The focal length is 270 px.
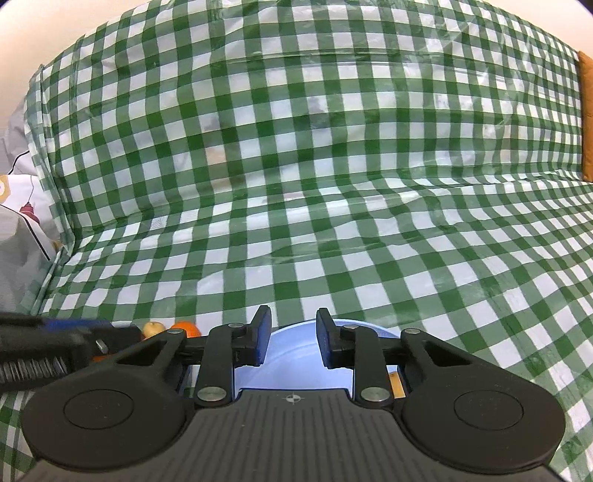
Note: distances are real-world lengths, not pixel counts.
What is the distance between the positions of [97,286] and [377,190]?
471 millimetres

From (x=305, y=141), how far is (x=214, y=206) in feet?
0.628

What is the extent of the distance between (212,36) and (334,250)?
39.7 cm

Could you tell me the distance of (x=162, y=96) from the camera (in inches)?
14.69

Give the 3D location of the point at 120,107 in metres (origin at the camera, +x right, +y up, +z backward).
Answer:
(-0.302, 0.245, -0.369)

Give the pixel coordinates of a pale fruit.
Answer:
(154,327)

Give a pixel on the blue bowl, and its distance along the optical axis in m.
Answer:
[297, 356], 0.242 m

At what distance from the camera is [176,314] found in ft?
0.980

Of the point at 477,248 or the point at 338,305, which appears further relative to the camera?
the point at 477,248

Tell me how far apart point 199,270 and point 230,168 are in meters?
0.196

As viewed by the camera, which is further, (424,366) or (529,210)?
(529,210)

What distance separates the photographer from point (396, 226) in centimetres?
37.5

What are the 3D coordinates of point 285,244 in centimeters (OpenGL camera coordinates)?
(-1.0, 0.4, -37.5)

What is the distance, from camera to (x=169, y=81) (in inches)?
14.48

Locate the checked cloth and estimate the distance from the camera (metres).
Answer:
(297, 185), 0.481 metres

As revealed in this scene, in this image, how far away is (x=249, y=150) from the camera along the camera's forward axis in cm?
44.4

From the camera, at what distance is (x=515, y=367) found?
0.193 metres

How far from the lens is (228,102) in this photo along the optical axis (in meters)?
0.399

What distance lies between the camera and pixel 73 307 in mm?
304

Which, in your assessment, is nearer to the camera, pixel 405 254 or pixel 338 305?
pixel 338 305
